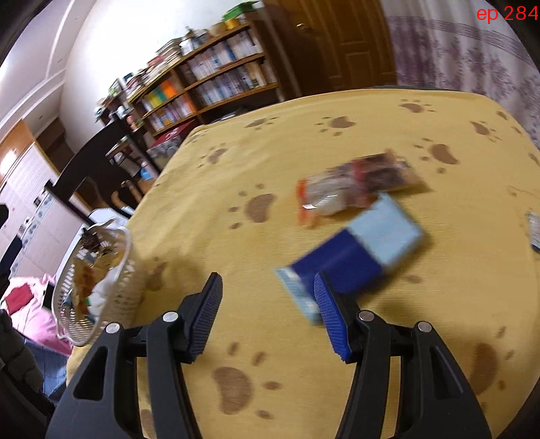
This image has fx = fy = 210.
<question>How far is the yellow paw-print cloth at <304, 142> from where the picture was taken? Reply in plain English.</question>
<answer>By my estimate, the yellow paw-print cloth at <304, 142> is 28.8cm from the camera.</answer>
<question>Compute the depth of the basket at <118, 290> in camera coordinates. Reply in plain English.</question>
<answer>By my estimate, the basket at <118, 290> is 16.4cm from the camera.</answer>
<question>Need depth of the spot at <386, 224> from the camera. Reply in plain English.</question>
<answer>The depth of the spot at <386, 224> is 15.0cm.</answer>
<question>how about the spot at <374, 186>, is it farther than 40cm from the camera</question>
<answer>no</answer>
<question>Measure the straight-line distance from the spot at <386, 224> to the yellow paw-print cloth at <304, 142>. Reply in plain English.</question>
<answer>The spot at <386, 224> and the yellow paw-print cloth at <304, 142> are 18.8cm apart.</answer>
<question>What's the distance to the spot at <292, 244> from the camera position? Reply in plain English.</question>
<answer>The spot at <292, 244> appears at a camera distance of 19.5cm.</answer>
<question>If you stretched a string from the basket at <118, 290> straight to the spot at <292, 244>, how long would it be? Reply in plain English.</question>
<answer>The distance from the basket at <118, 290> to the spot at <292, 244> is 18.6cm.</answer>
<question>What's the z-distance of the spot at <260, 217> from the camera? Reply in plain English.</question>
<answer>The distance between the lens and the spot at <260, 217> is 23.2cm.</answer>
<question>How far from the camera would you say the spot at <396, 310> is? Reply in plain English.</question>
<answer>The photo places the spot at <396, 310> at a depth of 12.2cm.</answer>
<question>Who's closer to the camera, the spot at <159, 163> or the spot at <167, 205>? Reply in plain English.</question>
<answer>The spot at <159, 163> and the spot at <167, 205> differ in depth, and the closer of them is the spot at <167, 205>.</answer>
